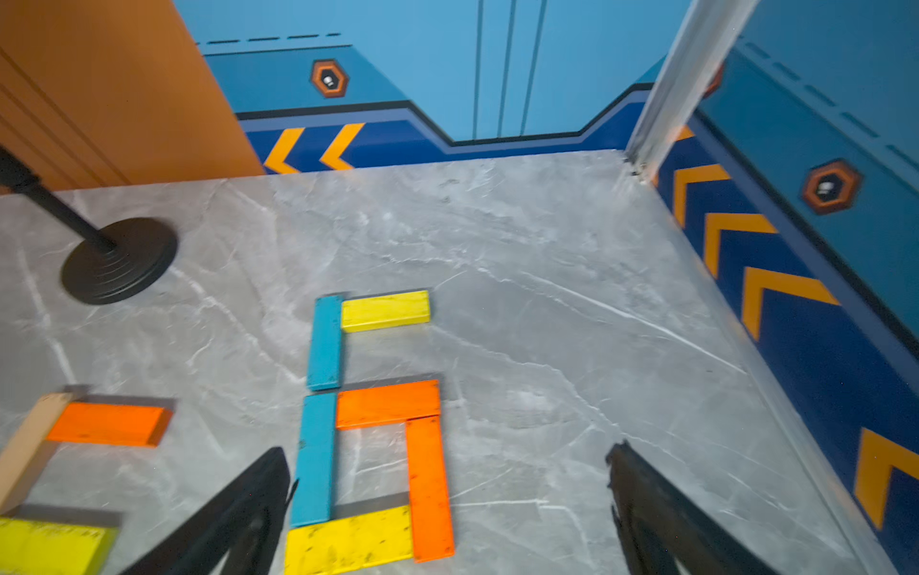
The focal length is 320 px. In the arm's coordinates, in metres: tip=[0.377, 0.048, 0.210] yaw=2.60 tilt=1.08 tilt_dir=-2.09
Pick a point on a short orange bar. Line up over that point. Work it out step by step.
Short orange bar: pixel (132, 426)
Where the gripper would land: (457, 504)
Error right in the image ≈ -0.282 m
Error up in the image ≈ 0.048 m
Image right, in the arm's axes = (cos(yaw), sin(yaw)) = (cos(2.60), sin(2.60)) = (-0.857, 0.516)
Image up, in the arm's axes = (-sin(yaw), cos(yaw)) = (-0.516, -0.857)
Move = error right × image right + error up × image up = -0.282 × (-0.857, 0.516) + 0.048 × (-0.516, -0.857) = (0.217, -0.187) m
Target = tip + move = (0.377, 0.048) + (0.217, -0.187) = (0.594, -0.139) m
Length of the move = √(0.217² + (-0.187)²) = 0.286 m
Lined up already (within 0.02 m)? 0.286 ≥ 0.02, so no
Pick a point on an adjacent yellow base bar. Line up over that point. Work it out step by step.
Adjacent yellow base bar: pixel (342, 546)
Where the gripper would land: (457, 504)
Error right in the image ≈ -0.083 m
Error up in the image ≈ -0.025 m
Image right, in the arm's axes = (cos(yaw), sin(yaw)) = (cos(2.60), sin(2.60)) = (-0.857, 0.516)
Image up, in the arm's axes = (-sin(yaw), cos(yaw)) = (-0.516, -0.857)
Move = error right × image right + error up × image up = -0.083 × (-0.857, 0.516) + (-0.025) × (-0.516, -0.857) = (0.084, -0.021) m
Target = tip + move = (0.377, 0.048) + (0.084, -0.021) = (0.461, 0.027) m
Length of the move = √(0.084² + (-0.021)²) = 0.087 m
Lined up already (within 0.02 m)? 0.087 ≥ 0.02, so no
